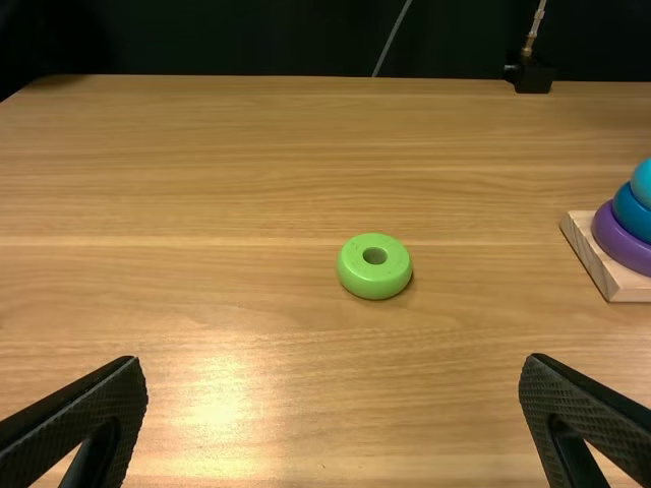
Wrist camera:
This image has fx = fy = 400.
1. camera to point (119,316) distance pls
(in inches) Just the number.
10.2
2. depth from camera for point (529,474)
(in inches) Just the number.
7.5
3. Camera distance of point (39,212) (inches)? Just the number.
13.2
